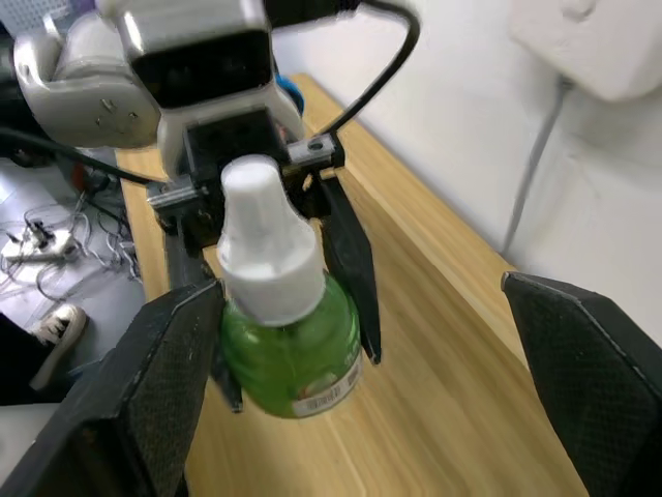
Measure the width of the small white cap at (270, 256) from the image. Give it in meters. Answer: roughly 0.025 meters
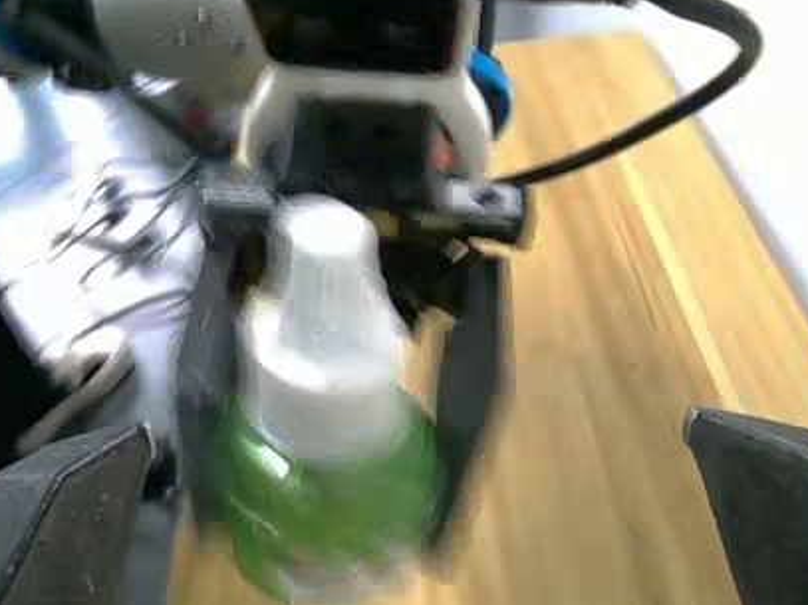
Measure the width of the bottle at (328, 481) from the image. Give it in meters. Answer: roughly 0.037 meters
